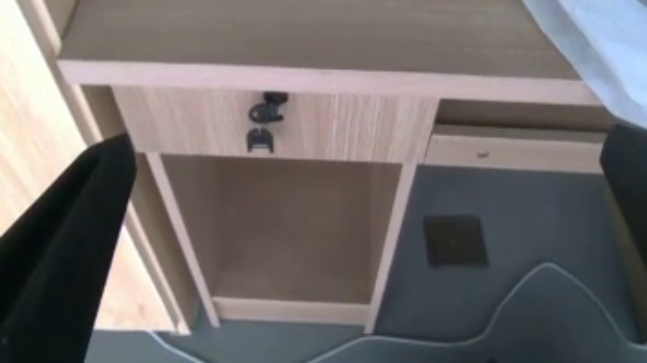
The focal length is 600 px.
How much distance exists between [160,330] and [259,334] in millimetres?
174

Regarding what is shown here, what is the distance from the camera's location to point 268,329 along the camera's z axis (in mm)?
1031

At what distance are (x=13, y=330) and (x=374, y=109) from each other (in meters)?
0.452

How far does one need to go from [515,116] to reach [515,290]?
0.602 meters

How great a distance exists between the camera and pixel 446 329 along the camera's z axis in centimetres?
103.6

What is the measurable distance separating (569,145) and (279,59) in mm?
282

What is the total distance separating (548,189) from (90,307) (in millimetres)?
1186

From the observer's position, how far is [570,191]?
3.895 ft

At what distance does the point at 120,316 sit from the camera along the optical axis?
88.1cm

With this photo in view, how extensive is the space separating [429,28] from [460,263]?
68.1 cm

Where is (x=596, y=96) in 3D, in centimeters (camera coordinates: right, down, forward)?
(21.5, -6.7, 47.9)

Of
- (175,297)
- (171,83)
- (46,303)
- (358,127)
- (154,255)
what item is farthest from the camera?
(175,297)

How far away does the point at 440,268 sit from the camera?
109.4cm

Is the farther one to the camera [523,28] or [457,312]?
[457,312]

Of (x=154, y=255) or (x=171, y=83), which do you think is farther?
(x=154, y=255)

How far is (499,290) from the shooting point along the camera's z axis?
107.4 cm

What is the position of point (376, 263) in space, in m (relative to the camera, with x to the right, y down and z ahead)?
(0.074, 0.116, 0.851)

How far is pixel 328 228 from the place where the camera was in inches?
39.69

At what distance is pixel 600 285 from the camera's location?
108.4cm

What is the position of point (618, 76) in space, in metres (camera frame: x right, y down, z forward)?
(0.215, -0.076, 0.444)

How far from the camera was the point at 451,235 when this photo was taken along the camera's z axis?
1127 millimetres

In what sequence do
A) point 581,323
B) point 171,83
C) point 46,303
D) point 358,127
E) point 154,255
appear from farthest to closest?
point 581,323 > point 154,255 > point 358,127 > point 171,83 > point 46,303

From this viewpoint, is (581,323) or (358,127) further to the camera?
(581,323)
